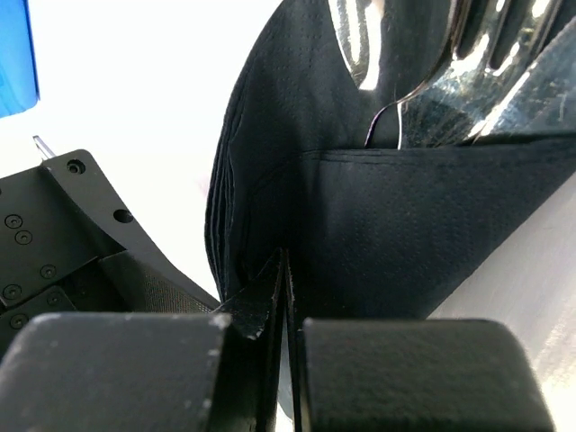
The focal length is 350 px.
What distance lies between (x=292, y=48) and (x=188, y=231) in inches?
6.37

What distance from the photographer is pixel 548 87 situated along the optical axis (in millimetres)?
67

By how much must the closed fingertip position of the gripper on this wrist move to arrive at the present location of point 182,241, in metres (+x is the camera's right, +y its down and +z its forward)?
(-0.074, 0.001, 0.103)

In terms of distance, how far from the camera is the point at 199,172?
190 mm

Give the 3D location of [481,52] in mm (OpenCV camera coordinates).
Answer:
(41, -34, 74)

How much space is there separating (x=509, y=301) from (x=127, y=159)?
27.3 centimetres

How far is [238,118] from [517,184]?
80mm

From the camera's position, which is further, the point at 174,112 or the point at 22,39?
the point at 22,39

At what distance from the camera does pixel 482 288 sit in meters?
0.093

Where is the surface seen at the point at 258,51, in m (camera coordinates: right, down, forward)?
(-0.009, -0.049, 0.105)

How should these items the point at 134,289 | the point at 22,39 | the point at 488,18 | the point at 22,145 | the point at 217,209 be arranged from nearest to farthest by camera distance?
the point at 488,18 → the point at 217,209 → the point at 134,289 → the point at 22,39 → the point at 22,145

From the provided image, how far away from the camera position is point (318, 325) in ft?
0.110

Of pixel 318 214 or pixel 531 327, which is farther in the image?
pixel 318 214

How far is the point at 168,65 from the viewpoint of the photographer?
0.172 metres

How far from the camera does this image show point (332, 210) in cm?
11.6

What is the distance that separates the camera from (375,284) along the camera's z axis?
0.114 meters

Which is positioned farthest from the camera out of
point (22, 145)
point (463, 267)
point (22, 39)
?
point (22, 145)

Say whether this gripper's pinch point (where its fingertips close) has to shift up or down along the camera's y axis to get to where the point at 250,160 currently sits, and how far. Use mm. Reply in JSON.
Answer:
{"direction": "up", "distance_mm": 37}

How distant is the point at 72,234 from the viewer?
0.168 metres

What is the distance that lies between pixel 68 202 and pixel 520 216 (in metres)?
0.175

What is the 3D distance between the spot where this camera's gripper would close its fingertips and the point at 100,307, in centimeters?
10.1

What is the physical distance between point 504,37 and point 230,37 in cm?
9.3

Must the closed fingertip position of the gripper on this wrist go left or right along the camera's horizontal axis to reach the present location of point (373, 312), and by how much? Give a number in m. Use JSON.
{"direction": "right", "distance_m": 0.031}

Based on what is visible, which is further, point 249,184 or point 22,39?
point 22,39

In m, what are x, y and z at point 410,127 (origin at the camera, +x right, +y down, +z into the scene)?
(0.031, -0.023, 0.090)

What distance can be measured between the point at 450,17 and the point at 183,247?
0.735 feet

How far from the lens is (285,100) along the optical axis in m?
0.110
